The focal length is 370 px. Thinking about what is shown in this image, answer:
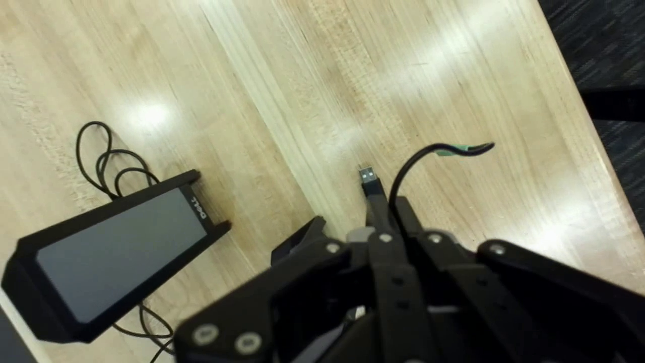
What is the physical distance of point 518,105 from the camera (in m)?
0.298

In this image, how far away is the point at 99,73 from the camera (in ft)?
1.116

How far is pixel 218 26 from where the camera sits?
31.8 cm

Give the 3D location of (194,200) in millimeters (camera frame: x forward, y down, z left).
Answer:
(314, 16, 109)

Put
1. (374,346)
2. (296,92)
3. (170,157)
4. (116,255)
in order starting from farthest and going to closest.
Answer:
(170,157), (296,92), (116,255), (374,346)

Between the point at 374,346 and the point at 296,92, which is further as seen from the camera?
the point at 296,92

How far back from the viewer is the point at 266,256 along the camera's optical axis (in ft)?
1.153

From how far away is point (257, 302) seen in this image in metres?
0.093

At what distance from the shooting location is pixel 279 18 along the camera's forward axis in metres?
0.311

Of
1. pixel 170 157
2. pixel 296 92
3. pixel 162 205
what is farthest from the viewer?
pixel 170 157

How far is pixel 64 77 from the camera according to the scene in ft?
1.132

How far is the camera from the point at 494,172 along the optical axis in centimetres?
31.0

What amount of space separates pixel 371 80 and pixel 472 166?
11.1 centimetres

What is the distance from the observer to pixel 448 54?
11.71 inches

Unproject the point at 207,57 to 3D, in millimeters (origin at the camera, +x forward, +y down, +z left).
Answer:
(324, -109, 101)

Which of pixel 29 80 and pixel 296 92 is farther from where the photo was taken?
pixel 29 80

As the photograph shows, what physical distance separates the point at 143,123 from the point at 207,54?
0.292 feet

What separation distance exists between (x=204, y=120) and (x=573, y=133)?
0.311 metres

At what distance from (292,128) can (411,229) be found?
0.209 metres

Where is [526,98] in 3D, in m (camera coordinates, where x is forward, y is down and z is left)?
(0.296, -0.067, -0.163)

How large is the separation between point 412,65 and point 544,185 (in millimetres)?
148

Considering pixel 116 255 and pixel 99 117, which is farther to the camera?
pixel 99 117

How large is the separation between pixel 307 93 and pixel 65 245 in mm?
205
